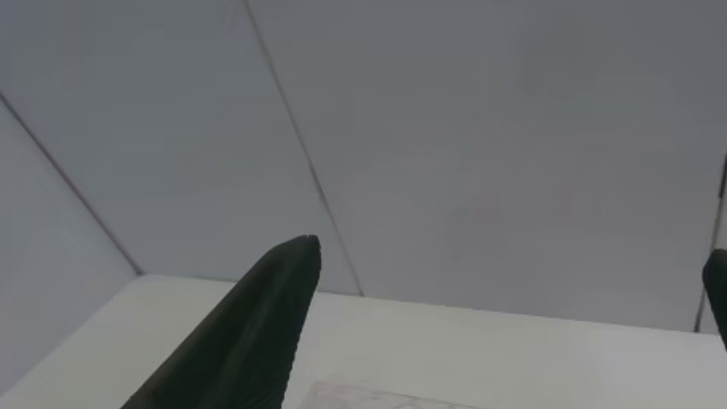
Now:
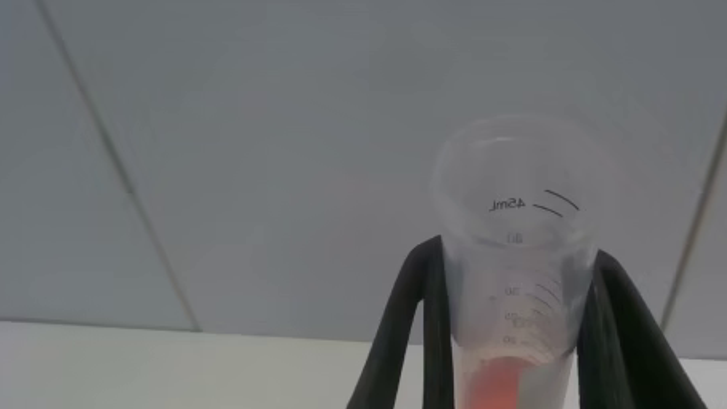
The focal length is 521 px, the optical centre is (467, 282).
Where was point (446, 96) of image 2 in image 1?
[508, 145]
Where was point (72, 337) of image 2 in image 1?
hidden
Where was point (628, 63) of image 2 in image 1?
[632, 119]
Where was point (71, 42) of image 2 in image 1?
[284, 121]
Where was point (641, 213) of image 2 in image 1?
[658, 221]
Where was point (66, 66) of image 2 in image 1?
[281, 134]
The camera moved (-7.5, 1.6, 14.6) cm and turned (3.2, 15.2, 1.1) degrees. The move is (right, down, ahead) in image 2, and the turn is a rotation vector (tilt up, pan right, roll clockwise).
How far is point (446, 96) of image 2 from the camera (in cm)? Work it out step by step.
In image 1: (508, 145)
Lens distortion: small
With the camera's turn undone = (508, 145) rotated by (-3.2, -15.2, -1.1) degrees = (367, 175)
Disparity in x = 367 - 446 = -79 px
Pixels from centre = 367 - 467 = -100 px
Depth = (focal length * move right - pixels from centre * move ahead) / disparity = (521 * (-7.5) - (-100) * 14.6) / (-79) = (-3907.5 - (-1460)) / (-79) = -2447.5 / (-79) = 31.0 cm
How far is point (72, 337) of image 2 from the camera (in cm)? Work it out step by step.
In image 1: hidden, so can't triangulate
Depth by eye: about 45.8 cm
